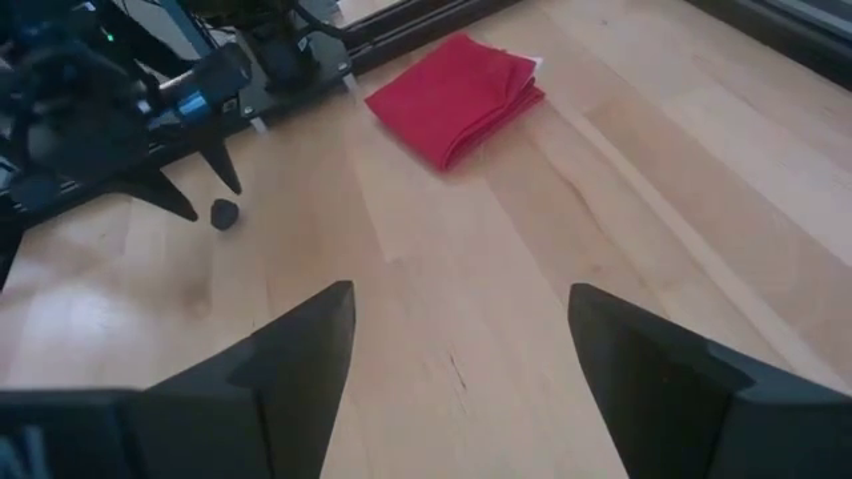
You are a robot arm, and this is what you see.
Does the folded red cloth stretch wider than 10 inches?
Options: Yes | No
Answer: No
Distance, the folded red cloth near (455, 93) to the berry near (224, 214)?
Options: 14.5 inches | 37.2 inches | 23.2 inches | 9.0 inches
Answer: 9.0 inches
